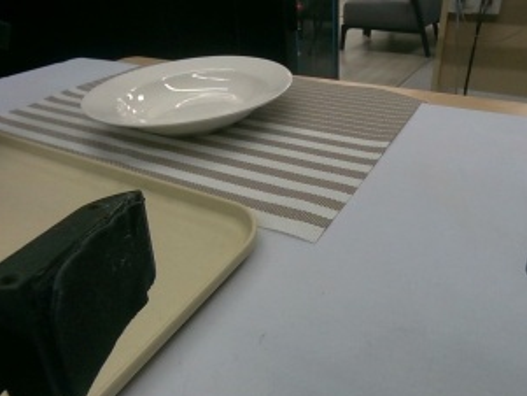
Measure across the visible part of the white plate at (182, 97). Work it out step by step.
Actual size ~ 19.8 cm
Edge pixels: (86, 114), (291, 80)
Size in the image = sqrt((291 - 86)**2 + (114 - 80)**2) = 208 px
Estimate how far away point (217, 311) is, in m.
0.202
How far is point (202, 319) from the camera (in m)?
0.198
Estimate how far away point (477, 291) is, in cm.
20.3
